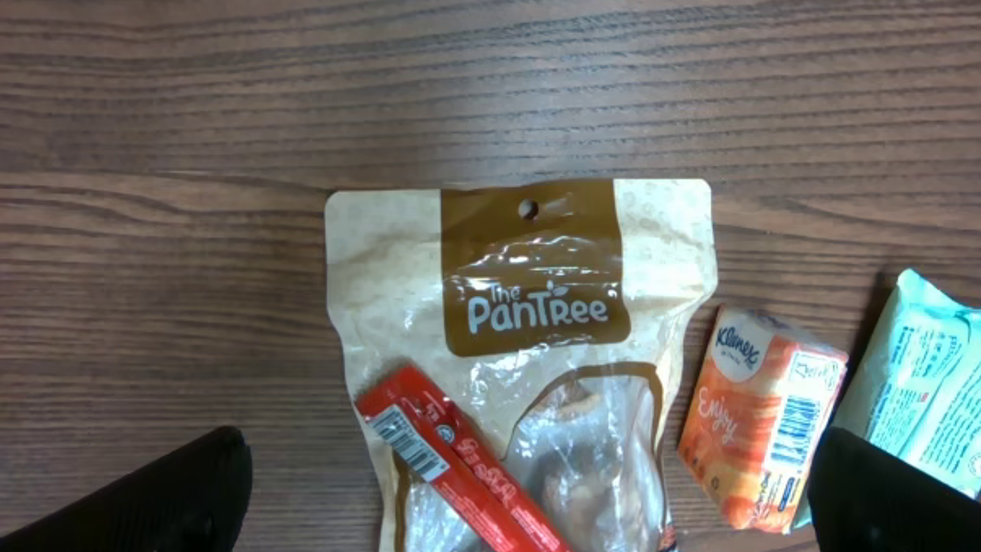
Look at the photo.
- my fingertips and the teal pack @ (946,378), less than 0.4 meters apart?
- yes
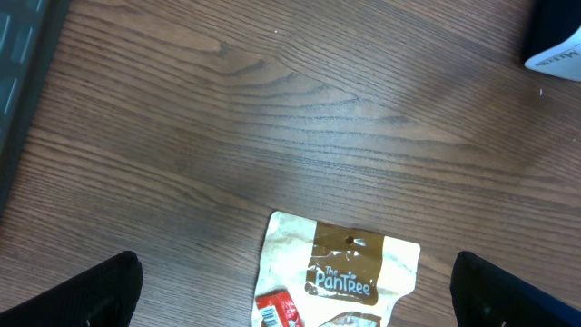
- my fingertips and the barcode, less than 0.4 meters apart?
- yes
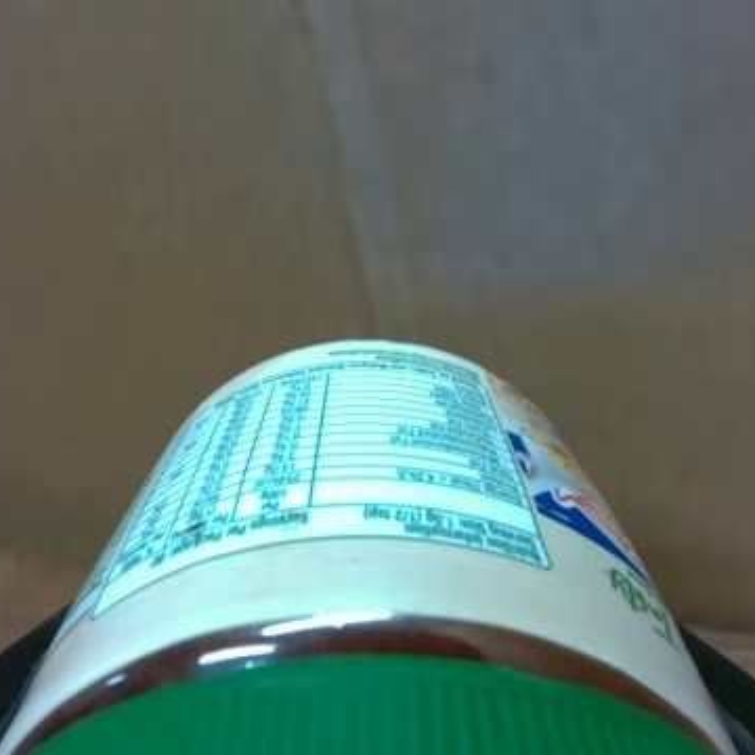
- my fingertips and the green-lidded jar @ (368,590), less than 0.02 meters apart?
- no
